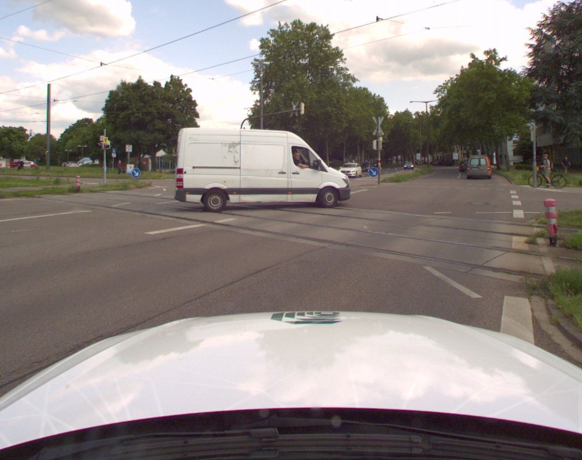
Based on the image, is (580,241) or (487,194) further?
(487,194)

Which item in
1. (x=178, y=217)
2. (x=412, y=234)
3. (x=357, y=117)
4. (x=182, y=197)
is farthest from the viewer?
(x=357, y=117)

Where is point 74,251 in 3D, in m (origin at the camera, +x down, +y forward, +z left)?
(0.31, 7.16, 3.57)

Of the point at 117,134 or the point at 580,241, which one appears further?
the point at 117,134

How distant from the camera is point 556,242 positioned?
24.9ft

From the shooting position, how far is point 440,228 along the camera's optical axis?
9.35m

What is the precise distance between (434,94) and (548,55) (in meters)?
26.2

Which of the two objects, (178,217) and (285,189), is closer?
(178,217)

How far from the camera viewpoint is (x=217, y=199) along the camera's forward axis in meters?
13.0

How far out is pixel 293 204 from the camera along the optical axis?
1487 cm

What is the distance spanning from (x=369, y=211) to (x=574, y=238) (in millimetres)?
5895

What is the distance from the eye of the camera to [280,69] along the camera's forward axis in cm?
4558

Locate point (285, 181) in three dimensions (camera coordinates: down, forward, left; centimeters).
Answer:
(-156, 1334, 20)

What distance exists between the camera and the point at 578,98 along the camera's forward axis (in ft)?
125

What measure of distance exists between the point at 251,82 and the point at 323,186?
41.4m

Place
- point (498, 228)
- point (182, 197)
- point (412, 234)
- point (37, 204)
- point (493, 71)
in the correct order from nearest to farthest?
point (412, 234) → point (498, 228) → point (182, 197) → point (37, 204) → point (493, 71)

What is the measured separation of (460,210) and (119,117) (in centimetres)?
4708

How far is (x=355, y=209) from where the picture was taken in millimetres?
13044

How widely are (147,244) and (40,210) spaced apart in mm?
8063

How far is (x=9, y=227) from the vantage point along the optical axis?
995 centimetres

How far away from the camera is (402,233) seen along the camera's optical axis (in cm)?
878

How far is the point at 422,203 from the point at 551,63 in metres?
35.9

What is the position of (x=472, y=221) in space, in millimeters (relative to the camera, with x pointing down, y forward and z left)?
(-218, 10413, -4468)
